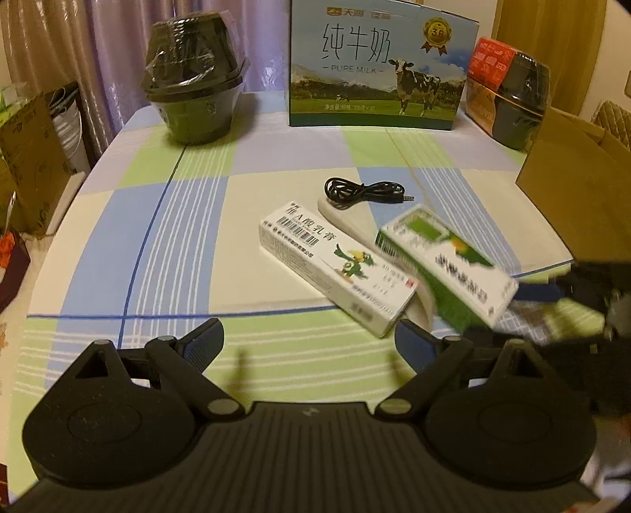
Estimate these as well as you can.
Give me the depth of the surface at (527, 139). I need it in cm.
Approx. 38.5 centimetres

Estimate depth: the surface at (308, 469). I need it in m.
Approx. 0.043 metres

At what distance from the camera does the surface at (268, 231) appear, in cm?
Approx. 22.6 centimetres

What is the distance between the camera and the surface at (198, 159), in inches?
Approx. 13.1 inches

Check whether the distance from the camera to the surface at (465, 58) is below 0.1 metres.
No

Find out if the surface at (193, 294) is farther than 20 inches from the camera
No

